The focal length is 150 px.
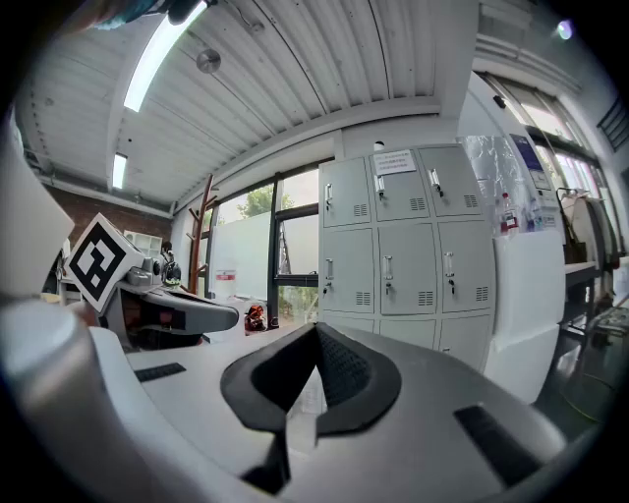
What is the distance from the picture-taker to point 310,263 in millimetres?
1757

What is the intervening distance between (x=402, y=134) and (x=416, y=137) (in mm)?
137

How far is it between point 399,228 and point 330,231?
0.354m

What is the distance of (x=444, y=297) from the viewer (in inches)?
20.64

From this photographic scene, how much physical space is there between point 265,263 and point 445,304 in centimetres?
190.8

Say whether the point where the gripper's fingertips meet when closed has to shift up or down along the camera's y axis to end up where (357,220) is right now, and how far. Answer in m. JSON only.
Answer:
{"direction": "up", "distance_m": 0.209}

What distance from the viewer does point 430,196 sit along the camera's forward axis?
603mm

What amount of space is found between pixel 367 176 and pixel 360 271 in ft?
1.729

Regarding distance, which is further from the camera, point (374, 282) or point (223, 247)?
point (223, 247)

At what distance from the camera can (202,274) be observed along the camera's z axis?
108.25 inches

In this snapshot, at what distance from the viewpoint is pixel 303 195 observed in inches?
74.53

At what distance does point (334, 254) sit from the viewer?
77.6 cm

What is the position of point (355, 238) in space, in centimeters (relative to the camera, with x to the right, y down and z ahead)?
(20.4, -6.2, 74.2)

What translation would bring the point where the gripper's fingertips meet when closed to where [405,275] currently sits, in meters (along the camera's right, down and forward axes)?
(0.419, 0.062, 0.509)

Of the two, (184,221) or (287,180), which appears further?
(184,221)

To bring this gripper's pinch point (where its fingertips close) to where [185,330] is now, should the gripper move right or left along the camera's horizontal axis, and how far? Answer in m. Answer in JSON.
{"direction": "left", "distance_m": 0.121}

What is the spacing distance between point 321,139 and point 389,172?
120.9 centimetres

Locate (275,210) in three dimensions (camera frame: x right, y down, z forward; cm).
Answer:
(-53.7, -53.7, 193.3)

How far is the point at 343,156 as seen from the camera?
1.319m

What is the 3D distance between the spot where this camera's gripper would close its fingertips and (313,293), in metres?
1.665

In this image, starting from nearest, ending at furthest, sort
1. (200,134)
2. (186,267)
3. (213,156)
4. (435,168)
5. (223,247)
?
1. (435,168)
2. (200,134)
3. (213,156)
4. (223,247)
5. (186,267)

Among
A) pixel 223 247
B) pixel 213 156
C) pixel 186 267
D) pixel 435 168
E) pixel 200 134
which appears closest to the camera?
pixel 435 168

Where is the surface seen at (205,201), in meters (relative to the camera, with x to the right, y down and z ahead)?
(-0.638, -0.283, 0.729)

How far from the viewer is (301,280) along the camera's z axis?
1678 mm

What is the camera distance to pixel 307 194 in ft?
6.111

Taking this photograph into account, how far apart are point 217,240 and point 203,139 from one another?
1780mm
